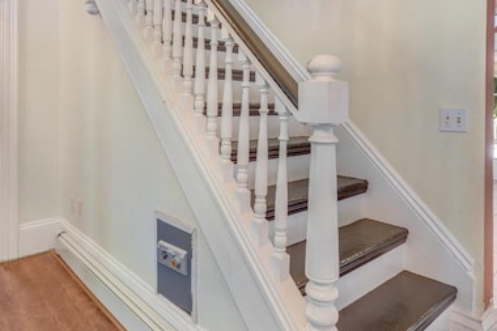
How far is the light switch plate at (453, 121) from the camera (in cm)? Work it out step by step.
Opposite edges: (439, 120), (467, 120)
Real size ~ 12.7 cm
Size in pixels = 467 - 439 = 28 px
Focal length ~ 350 px
Depth = focal length * real size / size in pixels = 350 * 12.7 / 28 = 158.8 cm
